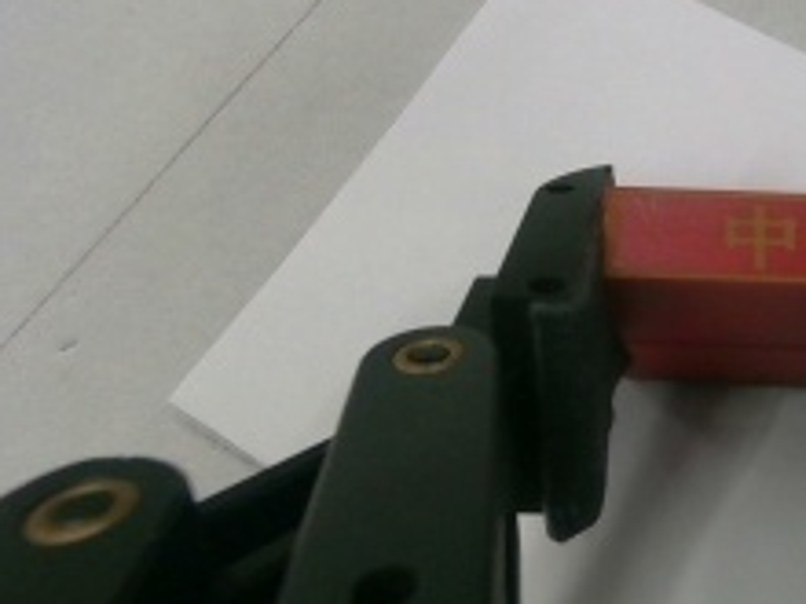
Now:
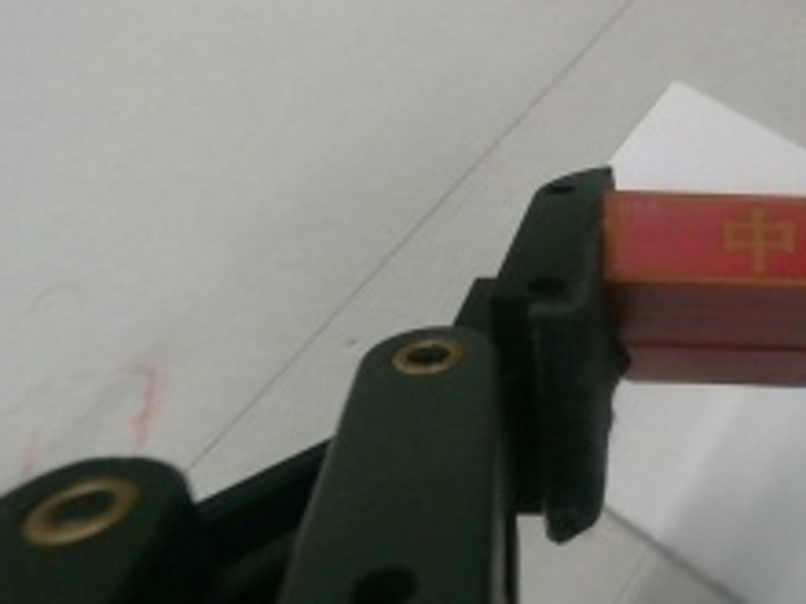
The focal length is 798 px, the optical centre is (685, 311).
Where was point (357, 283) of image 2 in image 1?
[78, 250]
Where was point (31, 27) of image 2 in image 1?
out of view
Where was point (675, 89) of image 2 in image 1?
out of view
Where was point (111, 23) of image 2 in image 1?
out of view
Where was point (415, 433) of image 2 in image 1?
on the gripper
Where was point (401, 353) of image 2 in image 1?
on the gripper
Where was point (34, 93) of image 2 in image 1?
out of view
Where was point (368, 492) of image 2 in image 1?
on the gripper
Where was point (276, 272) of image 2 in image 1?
out of view
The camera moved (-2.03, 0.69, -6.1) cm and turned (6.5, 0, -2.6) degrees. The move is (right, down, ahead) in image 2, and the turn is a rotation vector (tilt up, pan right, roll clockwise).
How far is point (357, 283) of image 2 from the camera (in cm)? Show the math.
In image 1: (78, 250)
Lens distortion: small
With the camera's turn undone = (78, 250) rotated by (-6.5, 0, 2.6) degrees = (82, 313)
Parallax in x = 82 - 357 = -275 px
Pixels from centre = 82 - 685 = -603 px
Depth = (focal length * move right - pixels from centre * move ahead) / parallax = (798 * (-2.03) - (-603) * (-6.1)) / (-275) = (-1619.94 - 3678.3) / (-275) = -5298.24 / (-275) = 19.3 cm
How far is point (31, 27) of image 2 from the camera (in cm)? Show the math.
In image 1: out of view, so can't triangulate
Estimated depth ≈ 22.2 cm
